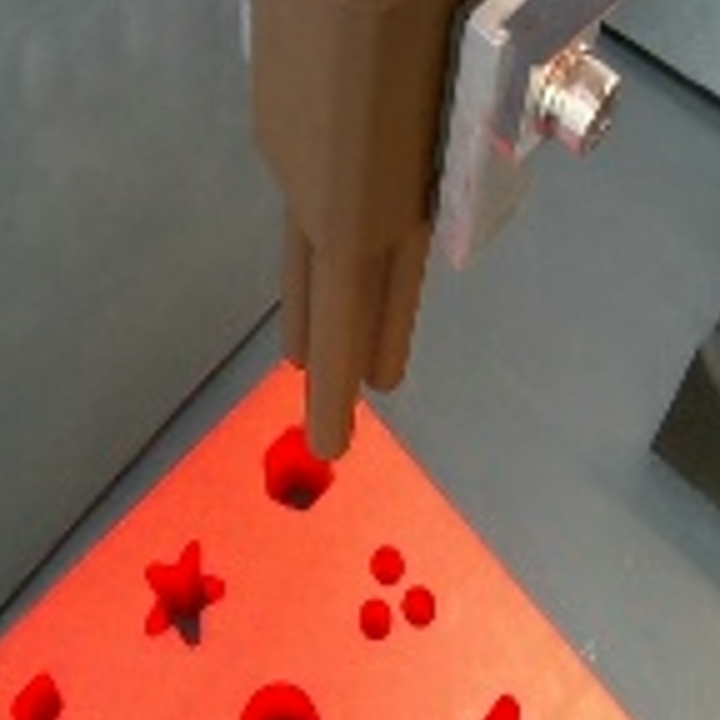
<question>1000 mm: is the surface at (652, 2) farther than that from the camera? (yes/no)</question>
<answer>No.</answer>
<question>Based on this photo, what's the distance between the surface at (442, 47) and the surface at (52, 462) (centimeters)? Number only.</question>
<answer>35.5</answer>
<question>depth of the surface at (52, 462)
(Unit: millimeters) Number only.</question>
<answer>412</answer>
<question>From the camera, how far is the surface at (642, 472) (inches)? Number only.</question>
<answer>17.7</answer>
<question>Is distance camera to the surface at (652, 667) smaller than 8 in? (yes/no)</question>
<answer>No.</answer>
